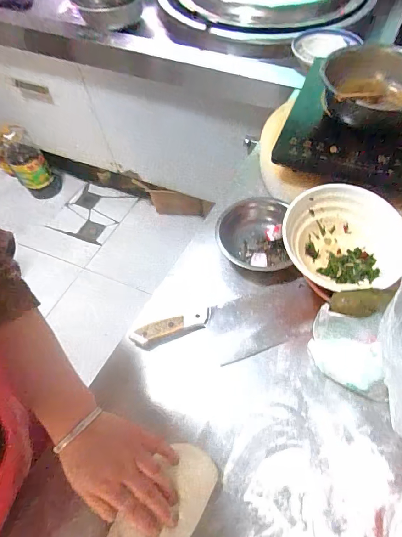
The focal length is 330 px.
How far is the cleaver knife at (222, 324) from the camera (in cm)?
52.0
